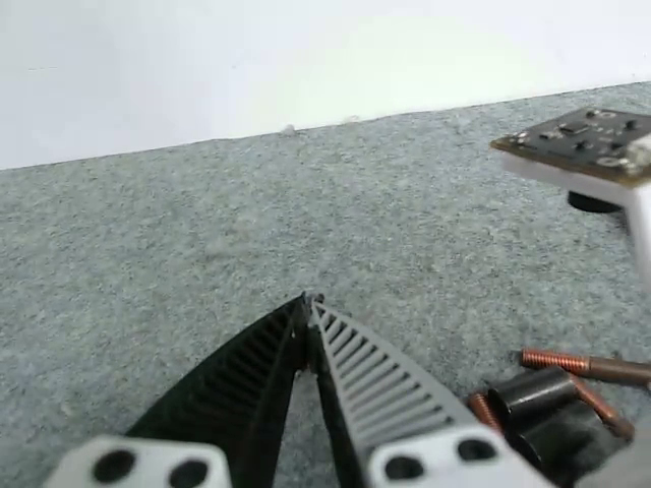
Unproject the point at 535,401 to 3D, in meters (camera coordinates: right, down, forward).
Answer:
(0.091, 0.068, 0.199)

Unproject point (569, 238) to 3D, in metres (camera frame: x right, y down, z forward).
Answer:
(0.154, -0.003, 0.290)

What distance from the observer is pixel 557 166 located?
0.111m

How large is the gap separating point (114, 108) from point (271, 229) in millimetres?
226

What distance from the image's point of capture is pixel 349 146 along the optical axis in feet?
1.366

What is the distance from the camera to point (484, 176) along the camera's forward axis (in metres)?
0.354

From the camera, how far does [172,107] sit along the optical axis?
1.449 feet

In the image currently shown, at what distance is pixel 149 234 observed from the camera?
0.355 meters

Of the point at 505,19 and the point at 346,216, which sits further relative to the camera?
the point at 505,19

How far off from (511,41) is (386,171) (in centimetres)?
17.4

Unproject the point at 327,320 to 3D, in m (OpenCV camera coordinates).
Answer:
(0.001, 0.022, 0.129)

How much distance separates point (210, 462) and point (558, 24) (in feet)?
1.525

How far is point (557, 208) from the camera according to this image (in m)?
0.314

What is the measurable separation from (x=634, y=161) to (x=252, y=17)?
1.191 feet

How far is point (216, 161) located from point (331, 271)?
0.646ft

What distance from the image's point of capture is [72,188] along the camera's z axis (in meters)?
0.429

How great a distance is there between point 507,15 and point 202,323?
36.0cm

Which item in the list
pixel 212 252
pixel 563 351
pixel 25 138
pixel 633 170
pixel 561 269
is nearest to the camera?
pixel 633 170

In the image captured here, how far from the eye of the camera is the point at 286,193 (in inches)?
14.64

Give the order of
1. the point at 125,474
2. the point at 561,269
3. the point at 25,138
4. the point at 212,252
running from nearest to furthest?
the point at 125,474 → the point at 561,269 → the point at 212,252 → the point at 25,138

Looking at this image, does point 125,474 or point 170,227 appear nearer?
point 125,474

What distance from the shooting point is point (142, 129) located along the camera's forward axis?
0.455 meters
